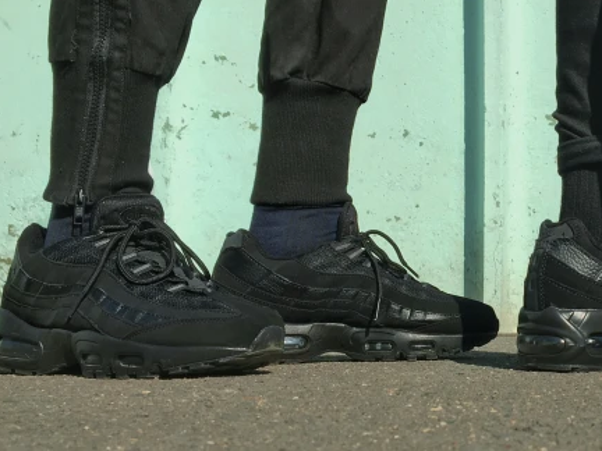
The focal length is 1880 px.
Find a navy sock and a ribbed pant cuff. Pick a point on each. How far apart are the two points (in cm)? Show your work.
Navy sock: at (294, 228), depth ≈ 160.7 cm
Ribbed pant cuff: at (304, 145), depth ≈ 161.5 cm
Gap across the image ≈ 7.2 cm
Depth gap = 161.5 - 160.7 = 0.8 cm
Total distance = √(gap across the image² + depth gap²) = √(7.2² + 0.8²) = 7.2 cm
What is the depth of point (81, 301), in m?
1.418
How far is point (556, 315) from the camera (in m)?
1.459
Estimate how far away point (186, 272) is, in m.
1.495
